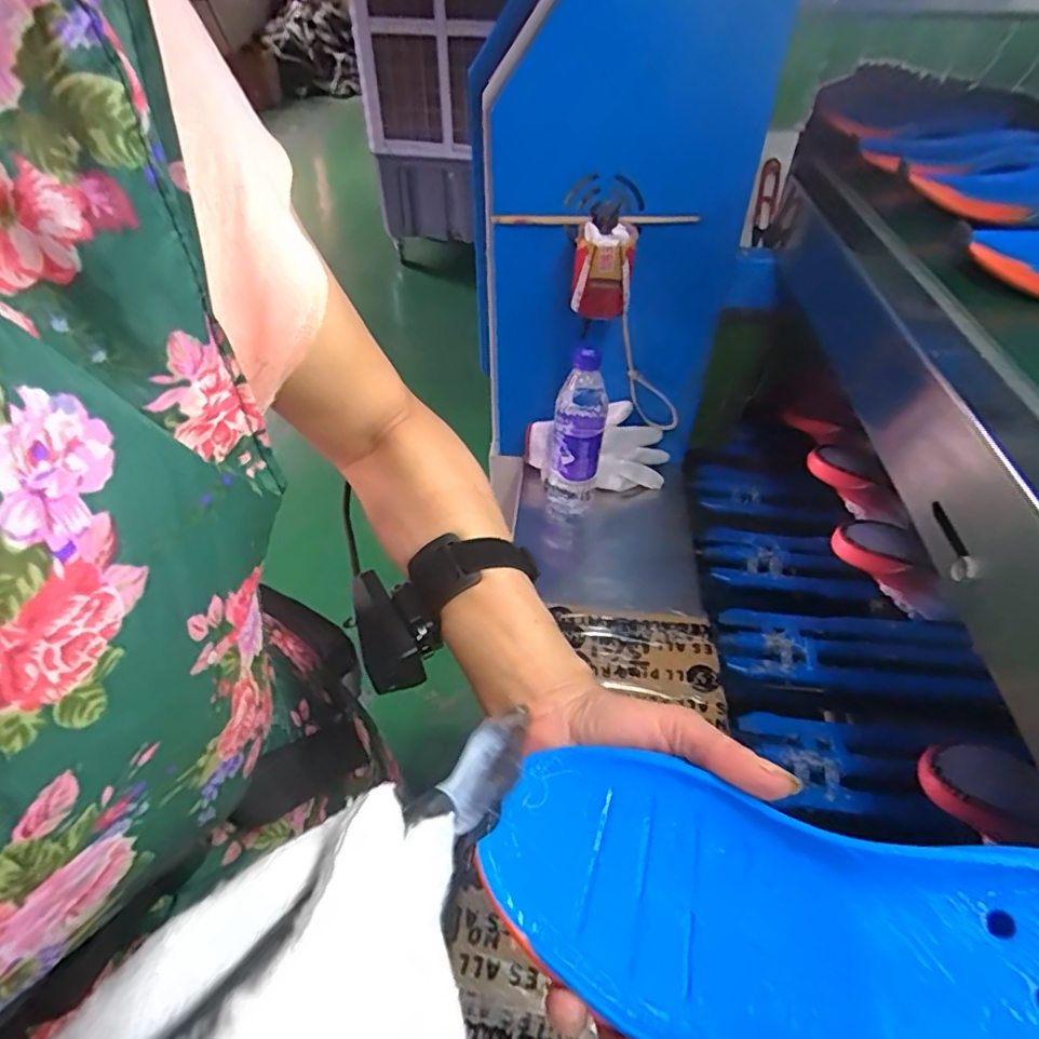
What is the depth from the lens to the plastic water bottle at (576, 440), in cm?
77.5
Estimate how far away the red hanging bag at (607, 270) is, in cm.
67.9
